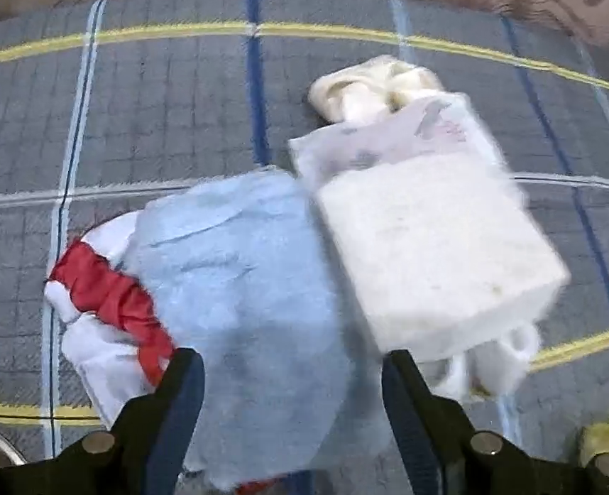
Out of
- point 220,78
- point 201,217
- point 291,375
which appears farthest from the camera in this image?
point 220,78

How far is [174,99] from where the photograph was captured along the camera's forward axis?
0.23 m

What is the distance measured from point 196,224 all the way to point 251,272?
25 millimetres

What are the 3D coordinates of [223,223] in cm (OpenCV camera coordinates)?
(-2.7, -0.8, 14.4)

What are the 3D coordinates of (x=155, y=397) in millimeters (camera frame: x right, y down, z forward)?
(-34, 34, 91)

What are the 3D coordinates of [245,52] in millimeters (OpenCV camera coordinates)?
(-35, -117, 243)

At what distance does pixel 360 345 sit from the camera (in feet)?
0.42

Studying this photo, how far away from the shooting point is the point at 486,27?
0.961 ft

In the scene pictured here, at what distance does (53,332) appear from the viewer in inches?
6.54

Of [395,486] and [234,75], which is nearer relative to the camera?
[395,486]

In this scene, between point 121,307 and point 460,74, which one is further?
point 460,74

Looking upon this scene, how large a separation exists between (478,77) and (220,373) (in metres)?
0.26

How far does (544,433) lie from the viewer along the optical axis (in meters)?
0.18

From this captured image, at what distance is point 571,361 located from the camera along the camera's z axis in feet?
0.65

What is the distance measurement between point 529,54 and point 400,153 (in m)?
0.21

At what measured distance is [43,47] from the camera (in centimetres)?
22.1

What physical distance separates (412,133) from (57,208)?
0.578 feet

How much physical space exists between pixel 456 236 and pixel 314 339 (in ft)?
0.18

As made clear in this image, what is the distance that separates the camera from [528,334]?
140mm

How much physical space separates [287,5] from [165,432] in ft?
0.86

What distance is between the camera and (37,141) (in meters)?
0.20

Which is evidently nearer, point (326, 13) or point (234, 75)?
point (234, 75)

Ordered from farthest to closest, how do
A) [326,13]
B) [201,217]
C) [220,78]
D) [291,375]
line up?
[326,13]
[220,78]
[201,217]
[291,375]
